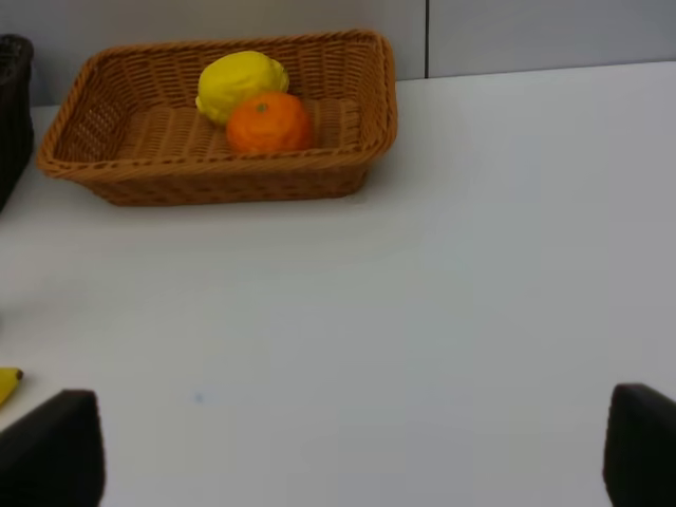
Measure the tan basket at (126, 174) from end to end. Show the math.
Actual size ≈ 30.1 cm
Edges: (45, 133), (396, 110)
Size in the image = sqrt((396 - 45)^2 + (133 - 110)^2) = 352 px
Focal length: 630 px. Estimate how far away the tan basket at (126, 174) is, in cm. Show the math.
Depth = focal length * actual size / size in the image = 630 * 30.1 / 352 = 53.9 cm
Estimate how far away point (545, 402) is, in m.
0.407
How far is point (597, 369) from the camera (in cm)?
42.0
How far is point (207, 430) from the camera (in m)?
0.419
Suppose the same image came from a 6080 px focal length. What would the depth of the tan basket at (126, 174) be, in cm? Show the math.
Depth = focal length * actual size / size in the image = 6080 * 30.1 / 352 = 519.9 cm
